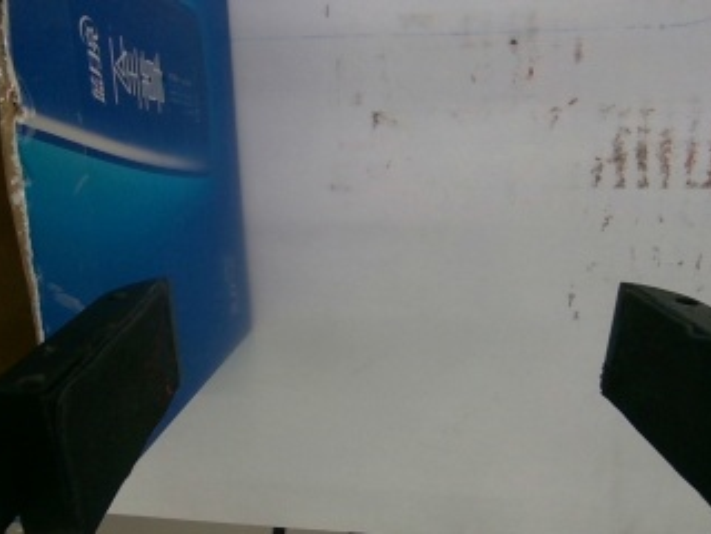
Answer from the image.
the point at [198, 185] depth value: 20.5 centimeters.
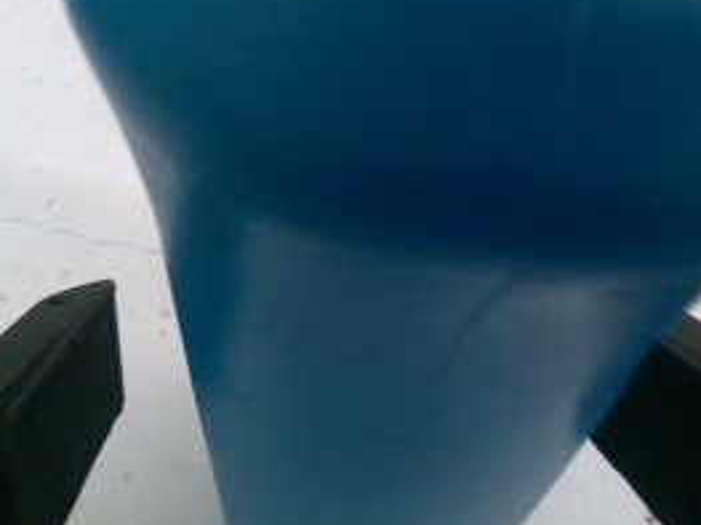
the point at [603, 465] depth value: 18.2 centimeters.
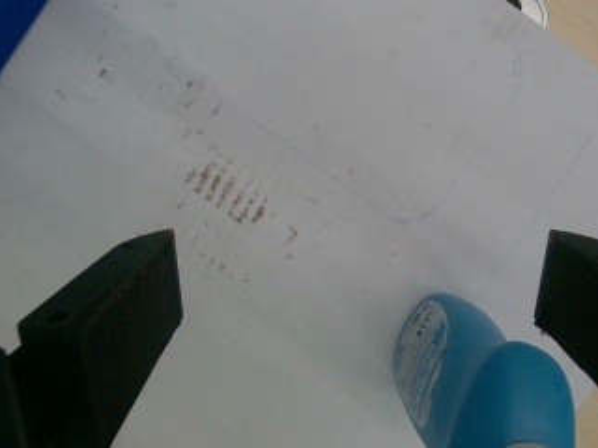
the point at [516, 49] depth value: 32.6 centimeters.
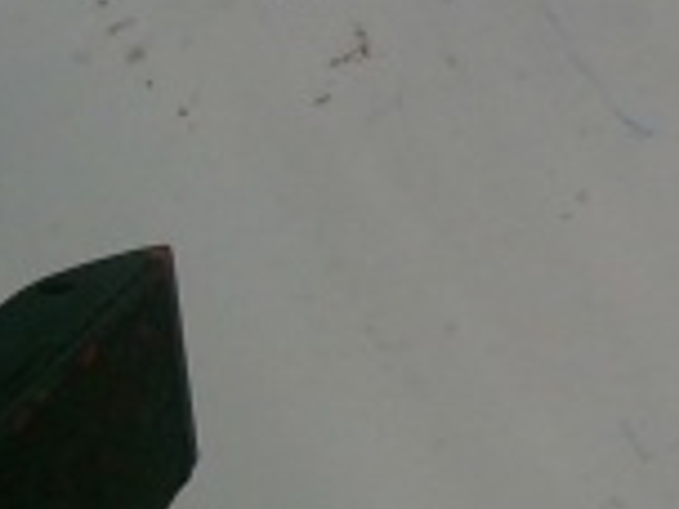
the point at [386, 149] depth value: 30.5 centimeters.
